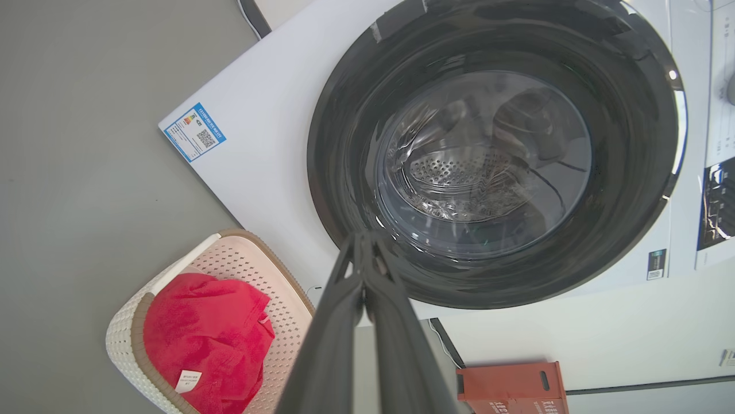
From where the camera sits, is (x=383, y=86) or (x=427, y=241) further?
(x=427, y=241)

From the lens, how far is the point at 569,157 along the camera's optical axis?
1.293 ft

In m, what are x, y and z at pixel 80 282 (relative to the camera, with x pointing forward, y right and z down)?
(0.369, -0.391, 0.090)

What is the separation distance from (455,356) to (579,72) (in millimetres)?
1647

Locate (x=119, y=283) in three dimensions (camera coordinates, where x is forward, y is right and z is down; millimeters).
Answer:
(409, -369, 99)

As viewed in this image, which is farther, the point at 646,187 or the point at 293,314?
the point at 293,314

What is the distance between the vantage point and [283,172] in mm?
540

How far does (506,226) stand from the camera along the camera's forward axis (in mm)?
517

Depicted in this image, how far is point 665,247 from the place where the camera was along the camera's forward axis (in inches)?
16.56

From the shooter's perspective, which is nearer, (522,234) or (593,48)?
(593,48)

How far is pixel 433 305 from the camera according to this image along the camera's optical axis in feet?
1.971

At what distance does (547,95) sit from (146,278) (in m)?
0.645

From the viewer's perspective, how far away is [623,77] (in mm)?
313

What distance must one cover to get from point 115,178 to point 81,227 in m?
0.098

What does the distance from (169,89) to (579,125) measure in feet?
2.441

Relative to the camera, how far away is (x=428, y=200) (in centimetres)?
52.3

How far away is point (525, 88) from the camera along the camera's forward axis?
1.185 ft

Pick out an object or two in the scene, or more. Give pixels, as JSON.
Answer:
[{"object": "orange-red box", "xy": [511, 388]}]
